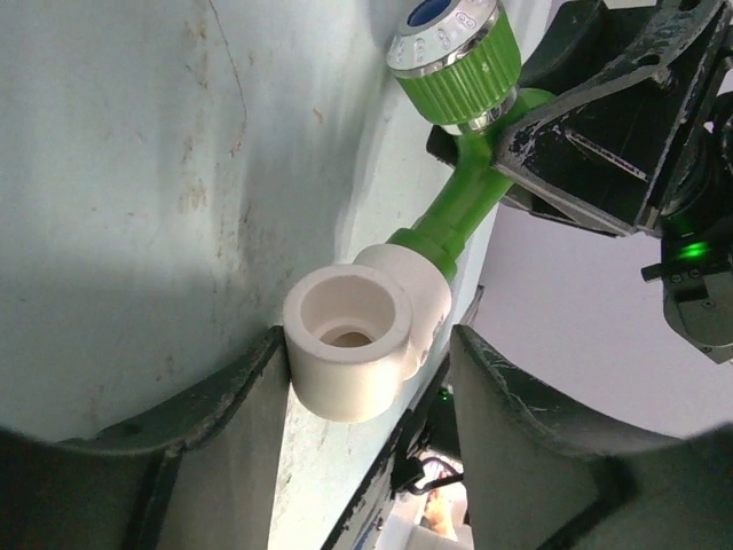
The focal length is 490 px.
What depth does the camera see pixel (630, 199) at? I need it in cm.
19.3cm
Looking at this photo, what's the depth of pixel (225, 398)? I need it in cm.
9.1cm
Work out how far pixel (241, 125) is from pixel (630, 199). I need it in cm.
15.9cm
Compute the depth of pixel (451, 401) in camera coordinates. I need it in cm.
50.9cm
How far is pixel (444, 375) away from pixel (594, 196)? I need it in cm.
37.3cm
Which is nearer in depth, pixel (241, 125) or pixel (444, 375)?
pixel (241, 125)
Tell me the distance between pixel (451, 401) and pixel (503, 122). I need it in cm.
39.3cm
